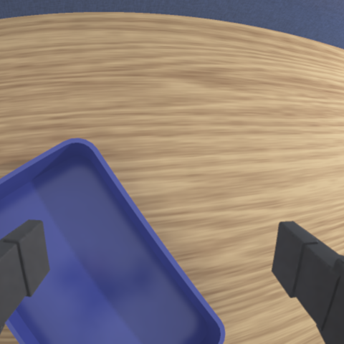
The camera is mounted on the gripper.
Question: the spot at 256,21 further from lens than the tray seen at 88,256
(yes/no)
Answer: Yes

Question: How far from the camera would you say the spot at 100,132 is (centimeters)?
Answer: 32.2 cm

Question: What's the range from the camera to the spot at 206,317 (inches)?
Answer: 10.5 in

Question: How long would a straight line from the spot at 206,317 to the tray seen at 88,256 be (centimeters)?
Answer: 14.0 cm

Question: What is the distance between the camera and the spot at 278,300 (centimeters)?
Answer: 30.9 cm

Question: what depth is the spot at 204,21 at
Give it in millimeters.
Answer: 440 mm

